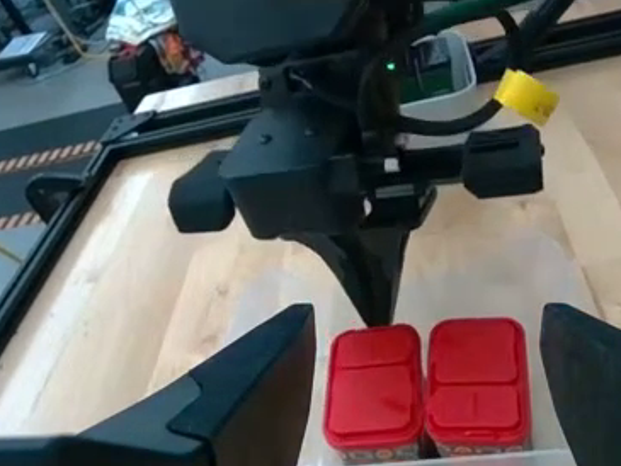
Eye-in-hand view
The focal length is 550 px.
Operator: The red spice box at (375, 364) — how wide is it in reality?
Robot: ~45 mm.
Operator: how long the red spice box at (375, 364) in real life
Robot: ~66 mm.
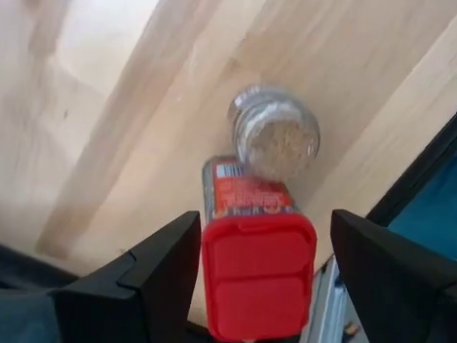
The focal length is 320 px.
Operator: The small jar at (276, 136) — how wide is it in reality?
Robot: ~36 mm.
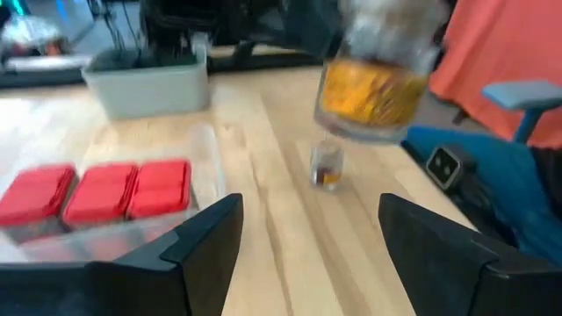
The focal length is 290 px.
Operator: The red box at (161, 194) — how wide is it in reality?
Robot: ~46 mm.
